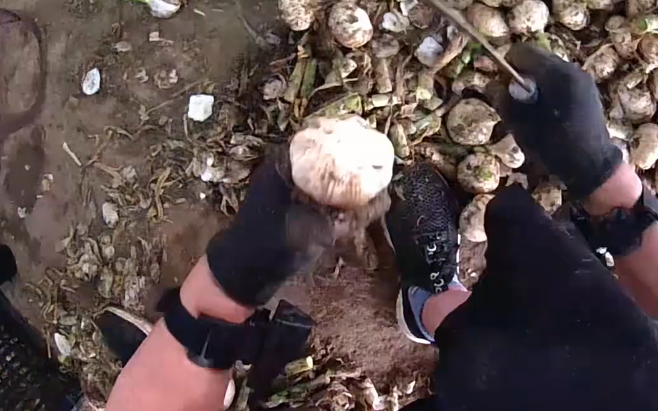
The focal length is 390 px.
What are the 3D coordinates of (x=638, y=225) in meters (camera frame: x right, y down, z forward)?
(0.223, 0.011, 0.219)

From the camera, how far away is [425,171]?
443 millimetres

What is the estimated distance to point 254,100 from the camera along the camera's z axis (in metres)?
0.456

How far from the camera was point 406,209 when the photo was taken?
1.416ft

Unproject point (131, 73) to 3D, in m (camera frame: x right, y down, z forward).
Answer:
(-0.270, -0.181, 0.462)

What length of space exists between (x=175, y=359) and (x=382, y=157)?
18.7 cm

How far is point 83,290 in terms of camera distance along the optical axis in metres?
0.509

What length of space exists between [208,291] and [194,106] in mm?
303

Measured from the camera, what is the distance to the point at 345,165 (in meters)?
0.201

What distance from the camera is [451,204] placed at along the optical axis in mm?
453

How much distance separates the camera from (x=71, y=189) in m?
0.499

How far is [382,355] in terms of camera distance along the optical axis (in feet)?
1.745

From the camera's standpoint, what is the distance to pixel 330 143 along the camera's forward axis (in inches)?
8.03

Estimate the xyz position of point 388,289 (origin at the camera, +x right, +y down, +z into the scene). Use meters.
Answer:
(0.078, 0.111, 0.507)
